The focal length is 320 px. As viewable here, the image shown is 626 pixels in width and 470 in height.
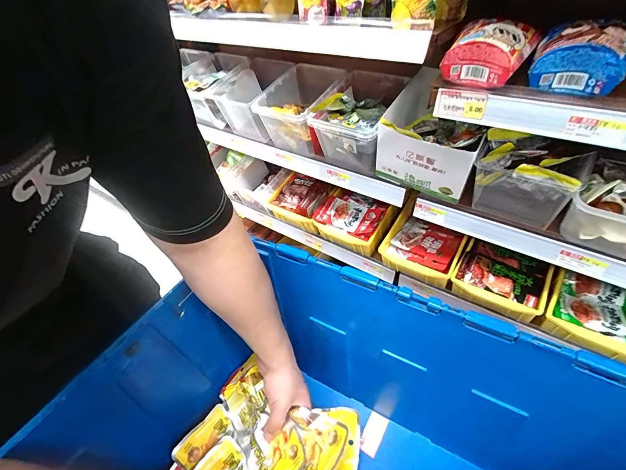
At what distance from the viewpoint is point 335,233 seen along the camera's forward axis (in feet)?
2.776

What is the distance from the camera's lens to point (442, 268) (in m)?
0.731

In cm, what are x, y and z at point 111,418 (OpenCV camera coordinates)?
(-23.5, 21.5, 36.9)

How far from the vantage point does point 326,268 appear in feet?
1.349

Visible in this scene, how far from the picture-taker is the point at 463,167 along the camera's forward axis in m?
0.527

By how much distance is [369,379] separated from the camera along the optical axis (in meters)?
0.507

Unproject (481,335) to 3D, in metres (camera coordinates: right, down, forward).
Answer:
(0.184, 0.110, 0.341)

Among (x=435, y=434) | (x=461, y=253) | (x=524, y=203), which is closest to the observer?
(x=435, y=434)

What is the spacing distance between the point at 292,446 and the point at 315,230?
0.556 m

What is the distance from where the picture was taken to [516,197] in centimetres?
60.0

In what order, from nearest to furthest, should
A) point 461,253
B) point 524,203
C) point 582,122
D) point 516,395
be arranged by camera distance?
point 516,395
point 582,122
point 524,203
point 461,253

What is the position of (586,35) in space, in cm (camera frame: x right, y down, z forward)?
(35.7, -26.0, 41.3)

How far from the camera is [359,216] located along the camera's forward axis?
0.845 meters

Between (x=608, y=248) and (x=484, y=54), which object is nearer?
(x=484, y=54)

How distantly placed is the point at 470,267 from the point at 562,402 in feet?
1.245

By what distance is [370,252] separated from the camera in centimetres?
83.9

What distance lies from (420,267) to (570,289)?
33.2cm

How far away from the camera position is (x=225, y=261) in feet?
1.102

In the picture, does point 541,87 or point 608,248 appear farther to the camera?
point 608,248

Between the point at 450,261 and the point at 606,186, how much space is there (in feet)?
1.025

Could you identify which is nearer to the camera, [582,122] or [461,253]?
[582,122]

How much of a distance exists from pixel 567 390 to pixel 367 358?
0.236 meters

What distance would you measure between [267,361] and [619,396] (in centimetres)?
38.4
